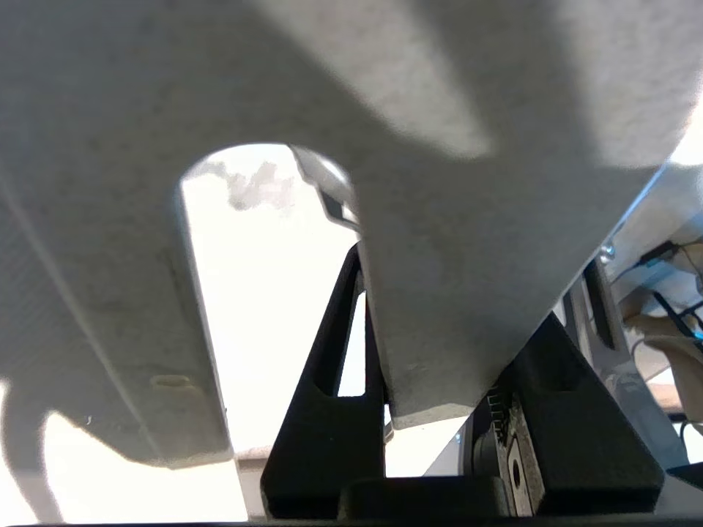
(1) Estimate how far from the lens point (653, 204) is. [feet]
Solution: It's 4.5 ft away.
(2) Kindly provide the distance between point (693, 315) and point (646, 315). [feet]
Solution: They're about 0.6 ft apart.
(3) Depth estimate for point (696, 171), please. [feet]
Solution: It's about 4.2 ft away.
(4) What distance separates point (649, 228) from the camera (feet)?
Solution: Roughly 4.8 ft from the viewpoint.
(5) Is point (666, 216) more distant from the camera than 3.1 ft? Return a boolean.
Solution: True
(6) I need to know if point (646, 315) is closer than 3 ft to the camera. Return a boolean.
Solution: False
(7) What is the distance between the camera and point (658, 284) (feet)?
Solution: It's about 5.5 ft away.
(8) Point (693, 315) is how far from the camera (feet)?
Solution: It's roughly 5.7 ft from the lens.
